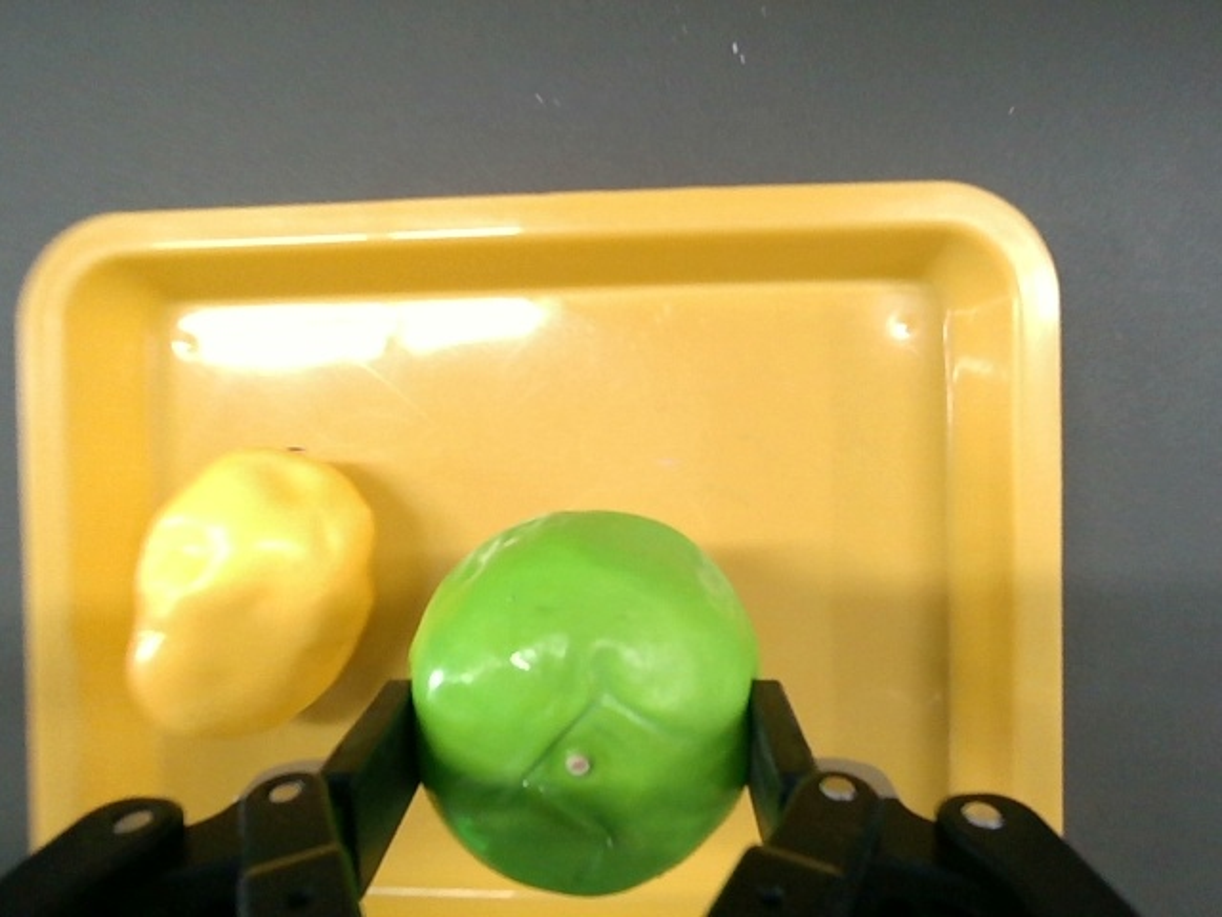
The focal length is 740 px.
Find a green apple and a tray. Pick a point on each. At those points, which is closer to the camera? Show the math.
Green apple: pixel (587, 650), depth ≈ 12.8 cm
Tray: pixel (804, 373), depth ≈ 25.6 cm
Depths: 12.8 < 25.6
Answer: green apple
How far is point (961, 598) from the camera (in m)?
0.249
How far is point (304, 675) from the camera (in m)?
0.219
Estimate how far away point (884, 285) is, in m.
0.254
